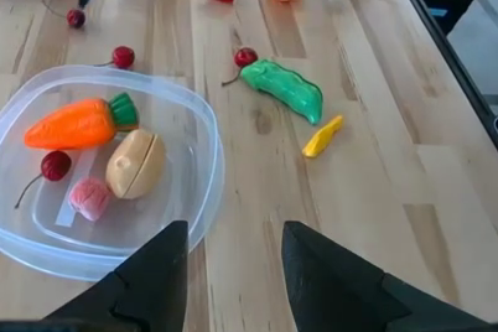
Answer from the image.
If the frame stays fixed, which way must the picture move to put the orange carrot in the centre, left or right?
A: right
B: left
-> A
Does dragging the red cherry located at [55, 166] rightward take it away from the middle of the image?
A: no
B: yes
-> A
